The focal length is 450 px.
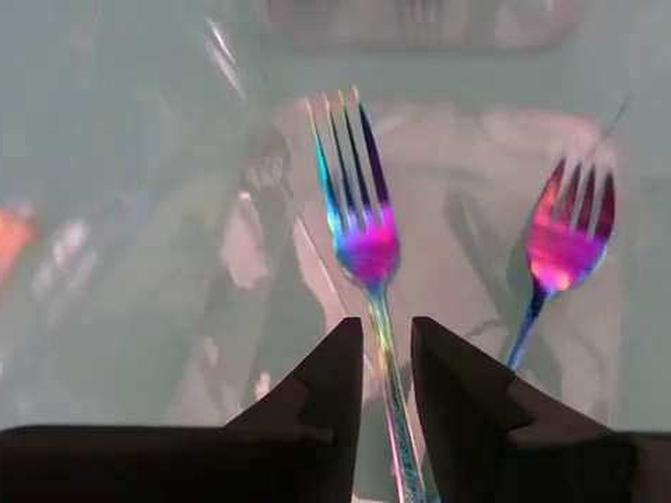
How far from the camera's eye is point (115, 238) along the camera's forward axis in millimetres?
193

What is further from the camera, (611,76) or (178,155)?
(178,155)

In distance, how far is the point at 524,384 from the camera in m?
0.071

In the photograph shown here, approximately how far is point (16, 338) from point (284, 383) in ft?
0.562

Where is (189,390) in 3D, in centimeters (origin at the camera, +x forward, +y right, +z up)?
(16.7, -5.4, -5.1)

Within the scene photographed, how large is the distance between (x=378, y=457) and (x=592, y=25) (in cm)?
18.6

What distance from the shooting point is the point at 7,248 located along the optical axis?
0.202 metres

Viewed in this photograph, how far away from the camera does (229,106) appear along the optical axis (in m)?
0.203

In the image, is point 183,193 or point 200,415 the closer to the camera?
point 200,415

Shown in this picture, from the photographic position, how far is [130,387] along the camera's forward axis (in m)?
0.172

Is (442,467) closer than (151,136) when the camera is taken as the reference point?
Yes

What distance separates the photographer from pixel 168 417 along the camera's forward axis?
165 millimetres

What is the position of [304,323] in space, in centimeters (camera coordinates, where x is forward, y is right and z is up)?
(16.6, -1.1, -2.6)

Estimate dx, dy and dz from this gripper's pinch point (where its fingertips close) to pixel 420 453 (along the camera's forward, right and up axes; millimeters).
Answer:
(36, 15, -45)

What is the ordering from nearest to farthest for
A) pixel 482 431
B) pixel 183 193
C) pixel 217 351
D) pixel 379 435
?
pixel 482 431, pixel 379 435, pixel 217 351, pixel 183 193

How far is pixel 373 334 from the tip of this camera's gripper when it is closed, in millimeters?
51

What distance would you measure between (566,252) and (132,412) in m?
0.162

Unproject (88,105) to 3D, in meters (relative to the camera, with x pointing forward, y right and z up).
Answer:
(0.219, -0.119, 0.070)

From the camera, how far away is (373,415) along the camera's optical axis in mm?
151

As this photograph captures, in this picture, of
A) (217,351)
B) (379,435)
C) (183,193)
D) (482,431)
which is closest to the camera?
(482,431)

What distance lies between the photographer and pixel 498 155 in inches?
6.76

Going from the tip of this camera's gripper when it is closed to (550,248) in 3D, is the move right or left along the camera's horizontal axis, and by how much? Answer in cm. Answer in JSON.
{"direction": "right", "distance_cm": 5.6}

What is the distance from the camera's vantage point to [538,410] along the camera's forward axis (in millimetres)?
62

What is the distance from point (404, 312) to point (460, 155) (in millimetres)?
65

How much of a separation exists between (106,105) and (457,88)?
0.532 feet

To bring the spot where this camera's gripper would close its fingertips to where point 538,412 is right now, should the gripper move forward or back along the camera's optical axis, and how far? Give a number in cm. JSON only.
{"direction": "back", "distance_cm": 4.8}

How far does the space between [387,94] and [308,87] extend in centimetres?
3.5
